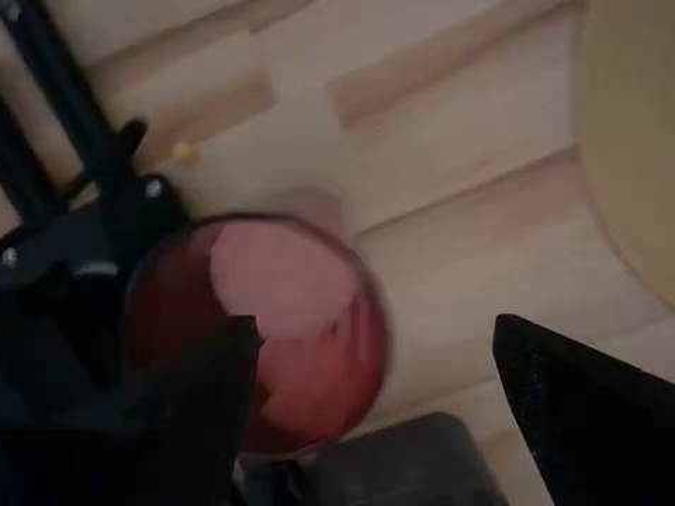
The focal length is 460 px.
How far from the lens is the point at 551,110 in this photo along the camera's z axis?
0.27m

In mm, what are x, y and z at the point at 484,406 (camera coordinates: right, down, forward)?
(109, 114, 335)

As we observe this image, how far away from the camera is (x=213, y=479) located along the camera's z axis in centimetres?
7.9

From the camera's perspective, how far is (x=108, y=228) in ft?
0.89

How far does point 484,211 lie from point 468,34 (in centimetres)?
10.5

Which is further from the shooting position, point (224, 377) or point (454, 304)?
point (454, 304)

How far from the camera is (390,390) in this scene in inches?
13.08

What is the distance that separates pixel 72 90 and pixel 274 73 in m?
0.12

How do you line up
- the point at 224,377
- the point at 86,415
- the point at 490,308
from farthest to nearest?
the point at 490,308 > the point at 224,377 > the point at 86,415

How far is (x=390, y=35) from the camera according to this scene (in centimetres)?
26.2

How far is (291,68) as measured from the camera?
269 mm

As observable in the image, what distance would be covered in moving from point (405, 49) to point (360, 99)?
3.8cm

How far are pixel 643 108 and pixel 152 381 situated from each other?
30.5 centimetres

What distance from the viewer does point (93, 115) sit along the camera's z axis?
0.869 ft

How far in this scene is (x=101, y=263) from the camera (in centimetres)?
27.4

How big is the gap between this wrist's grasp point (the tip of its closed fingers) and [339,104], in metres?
0.20

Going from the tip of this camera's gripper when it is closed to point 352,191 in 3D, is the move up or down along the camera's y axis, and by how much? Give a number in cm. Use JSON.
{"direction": "up", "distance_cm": 5.9}

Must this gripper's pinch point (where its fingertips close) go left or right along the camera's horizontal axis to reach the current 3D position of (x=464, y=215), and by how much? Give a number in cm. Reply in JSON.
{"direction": "right", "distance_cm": 7.1}

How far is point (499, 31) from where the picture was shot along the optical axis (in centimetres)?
26.0

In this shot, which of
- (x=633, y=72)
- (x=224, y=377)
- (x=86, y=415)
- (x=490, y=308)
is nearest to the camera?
(x=86, y=415)

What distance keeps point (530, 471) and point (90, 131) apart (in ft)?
1.29

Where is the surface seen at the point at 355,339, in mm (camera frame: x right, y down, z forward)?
(9, 44, 230)

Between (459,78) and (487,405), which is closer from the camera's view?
(459,78)

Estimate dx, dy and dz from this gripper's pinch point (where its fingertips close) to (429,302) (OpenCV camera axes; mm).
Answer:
(52, 14, 202)

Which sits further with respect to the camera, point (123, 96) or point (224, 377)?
point (123, 96)

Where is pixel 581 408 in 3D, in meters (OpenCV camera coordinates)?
(0.040, 0.026, 0.074)

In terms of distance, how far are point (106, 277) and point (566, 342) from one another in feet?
0.85
